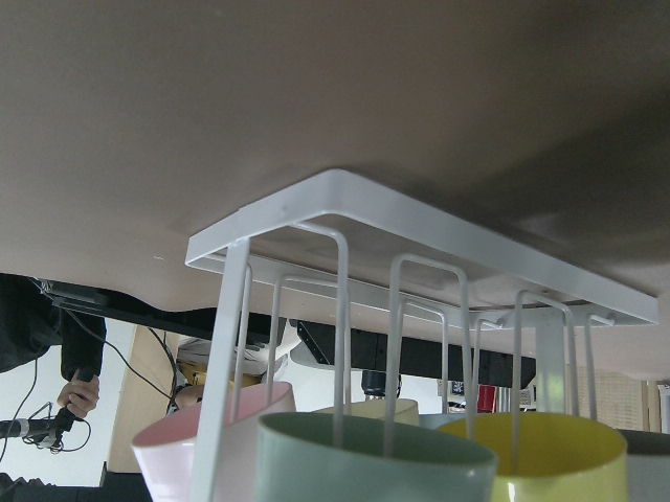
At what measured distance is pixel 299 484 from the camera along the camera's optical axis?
12.8 centimetres

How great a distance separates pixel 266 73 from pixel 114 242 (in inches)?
8.23

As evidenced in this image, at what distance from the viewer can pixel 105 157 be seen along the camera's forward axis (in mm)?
161

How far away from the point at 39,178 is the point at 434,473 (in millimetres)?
175

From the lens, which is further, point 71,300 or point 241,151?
point 71,300

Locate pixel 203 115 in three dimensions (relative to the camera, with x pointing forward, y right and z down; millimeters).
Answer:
(127, -34, -36)

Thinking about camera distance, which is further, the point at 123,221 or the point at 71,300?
the point at 71,300

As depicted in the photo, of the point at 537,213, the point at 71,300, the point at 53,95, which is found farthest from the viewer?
the point at 71,300

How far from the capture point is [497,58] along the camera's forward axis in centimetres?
9.4

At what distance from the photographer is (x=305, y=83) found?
108 mm

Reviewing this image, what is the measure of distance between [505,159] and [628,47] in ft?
0.158

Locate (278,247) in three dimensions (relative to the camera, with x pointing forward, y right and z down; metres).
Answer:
(0.249, -0.029, -0.003)

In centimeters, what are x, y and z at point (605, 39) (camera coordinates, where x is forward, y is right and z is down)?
(8.6, 4.8, -3.8)

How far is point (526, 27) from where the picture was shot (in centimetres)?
8.5

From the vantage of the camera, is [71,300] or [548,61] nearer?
[548,61]

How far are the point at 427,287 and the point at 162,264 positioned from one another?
0.570ft

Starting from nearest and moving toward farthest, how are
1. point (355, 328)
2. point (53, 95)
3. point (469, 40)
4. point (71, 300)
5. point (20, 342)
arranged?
1. point (469, 40)
2. point (53, 95)
3. point (71, 300)
4. point (355, 328)
5. point (20, 342)

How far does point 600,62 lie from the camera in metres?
0.091

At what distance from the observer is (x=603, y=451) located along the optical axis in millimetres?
192

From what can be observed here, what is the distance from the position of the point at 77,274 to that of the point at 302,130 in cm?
35.4

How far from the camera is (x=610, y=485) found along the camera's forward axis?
16.2 centimetres

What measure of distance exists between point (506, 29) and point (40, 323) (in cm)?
164.7

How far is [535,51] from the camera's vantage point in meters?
0.091
